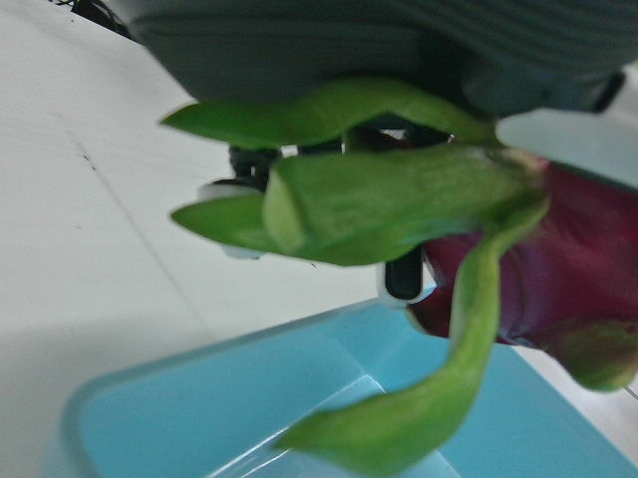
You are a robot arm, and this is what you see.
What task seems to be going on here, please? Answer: Picking or placing a fruit.
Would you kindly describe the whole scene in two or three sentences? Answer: A dark grey gripper body fills the top of the view, with black and white parts of it visible behind a dark red dragon fruit with green scales. Underneath is a light blue, open container on a white surface. The fruit is very close to the camera and slightly blurry.
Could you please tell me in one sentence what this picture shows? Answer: A dragon fruit with green, leaf-like tips is held close to the camera by a gripper, with a light blue container below.
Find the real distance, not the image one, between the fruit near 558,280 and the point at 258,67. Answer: The fruit near 558,280 and the point at 258,67 are 9.0 cm apart.
